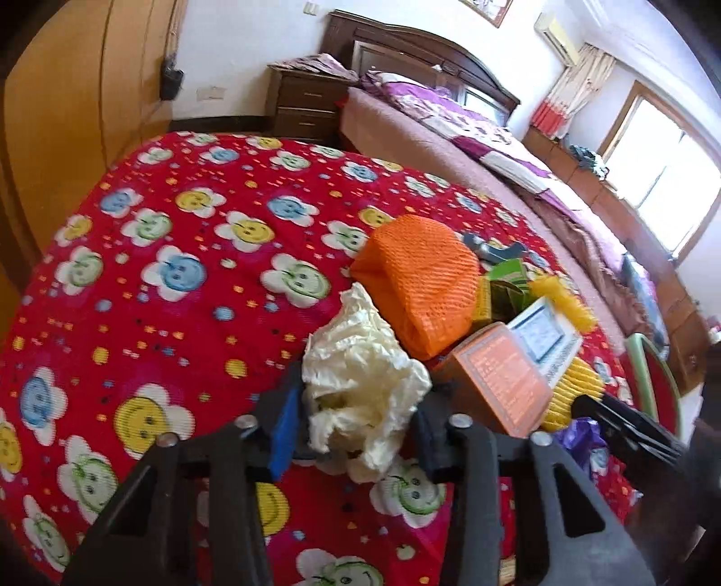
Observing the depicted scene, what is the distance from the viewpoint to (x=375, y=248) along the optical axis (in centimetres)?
15.7

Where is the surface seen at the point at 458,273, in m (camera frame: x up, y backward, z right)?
(0.014, -0.152, 0.058)

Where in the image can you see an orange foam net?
(419, 289)

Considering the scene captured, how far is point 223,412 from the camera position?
10.0cm

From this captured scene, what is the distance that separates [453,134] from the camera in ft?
3.404

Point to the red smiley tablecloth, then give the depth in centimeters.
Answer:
(180,271), 13.4 centimeters

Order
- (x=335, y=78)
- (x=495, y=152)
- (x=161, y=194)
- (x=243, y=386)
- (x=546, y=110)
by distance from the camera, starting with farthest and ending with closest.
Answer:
(x=546, y=110), (x=335, y=78), (x=495, y=152), (x=161, y=194), (x=243, y=386)

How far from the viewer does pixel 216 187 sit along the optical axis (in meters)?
0.190

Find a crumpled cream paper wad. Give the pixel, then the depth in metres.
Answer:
(365, 383), 0.092 metres

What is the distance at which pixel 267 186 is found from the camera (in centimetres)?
20.9

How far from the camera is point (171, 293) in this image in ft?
0.408

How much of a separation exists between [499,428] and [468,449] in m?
0.031

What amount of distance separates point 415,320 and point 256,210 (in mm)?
136

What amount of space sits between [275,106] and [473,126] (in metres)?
1.236

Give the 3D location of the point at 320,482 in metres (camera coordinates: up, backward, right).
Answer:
(-0.075, -0.093, -0.015)

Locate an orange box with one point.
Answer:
(500, 379)

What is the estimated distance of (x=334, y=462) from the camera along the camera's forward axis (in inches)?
3.96

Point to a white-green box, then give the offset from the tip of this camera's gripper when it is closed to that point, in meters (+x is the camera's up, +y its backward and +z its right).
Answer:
(545,338), offset (0.010, -0.007, 0.114)

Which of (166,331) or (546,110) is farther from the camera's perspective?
(546,110)

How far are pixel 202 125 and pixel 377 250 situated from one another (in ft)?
6.254

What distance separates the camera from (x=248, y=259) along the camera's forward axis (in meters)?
0.155

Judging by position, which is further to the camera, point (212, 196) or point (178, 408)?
point (212, 196)
